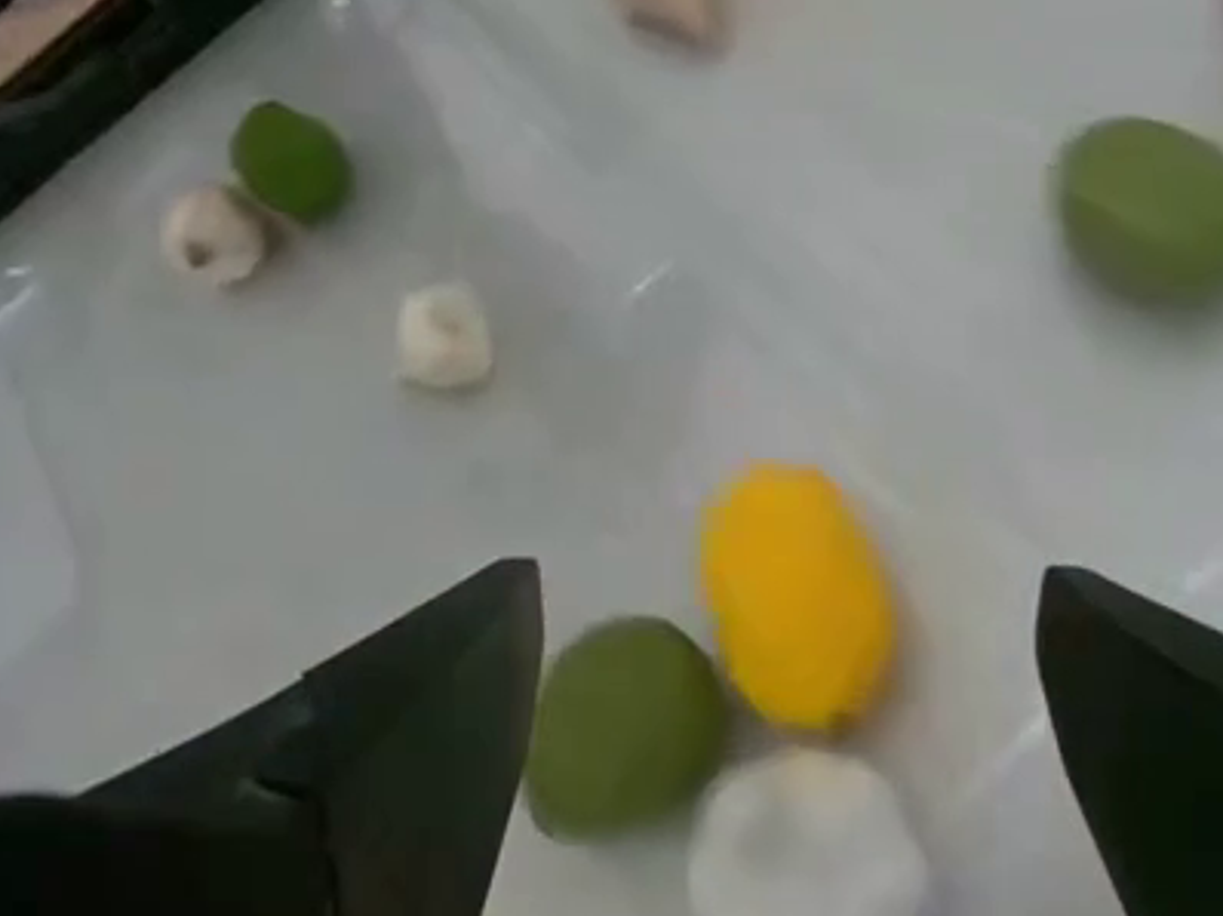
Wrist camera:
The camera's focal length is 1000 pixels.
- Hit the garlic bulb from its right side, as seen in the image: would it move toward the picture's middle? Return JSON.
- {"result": "yes"}
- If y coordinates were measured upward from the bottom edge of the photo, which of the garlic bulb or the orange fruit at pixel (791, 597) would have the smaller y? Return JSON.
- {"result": "the garlic bulb"}
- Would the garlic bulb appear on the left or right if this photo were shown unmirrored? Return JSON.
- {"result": "right"}
